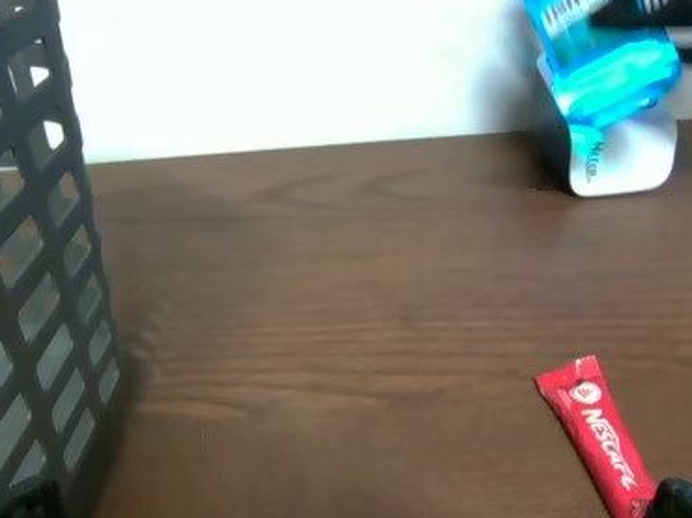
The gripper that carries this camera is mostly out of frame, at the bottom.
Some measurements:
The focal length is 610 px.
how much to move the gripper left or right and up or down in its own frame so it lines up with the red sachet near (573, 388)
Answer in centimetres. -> right by 11.5, down by 10.8
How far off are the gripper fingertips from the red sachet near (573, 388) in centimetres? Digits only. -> 24.6
